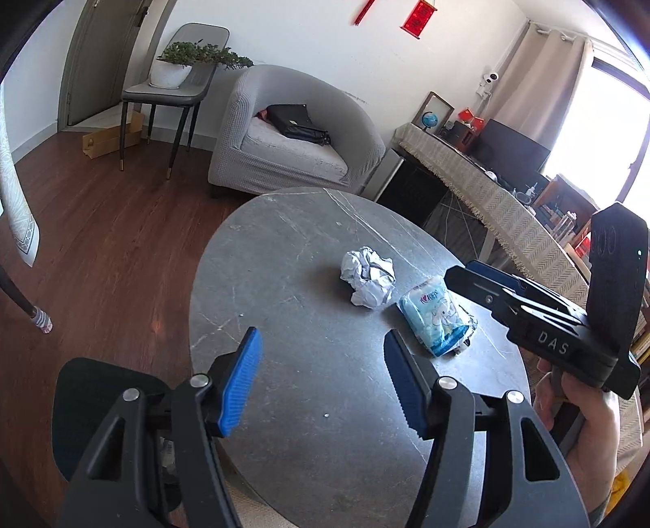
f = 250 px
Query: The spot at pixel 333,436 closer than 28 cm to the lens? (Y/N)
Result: Y.
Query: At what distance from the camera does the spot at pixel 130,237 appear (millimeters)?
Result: Approx. 719 mm.
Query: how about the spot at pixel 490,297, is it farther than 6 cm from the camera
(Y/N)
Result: Y.
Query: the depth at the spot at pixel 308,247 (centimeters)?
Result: Approx. 25.5 cm.
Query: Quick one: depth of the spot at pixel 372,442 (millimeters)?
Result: Approx. 139 mm.
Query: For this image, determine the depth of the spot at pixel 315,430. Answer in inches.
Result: Approx. 5.2 in.
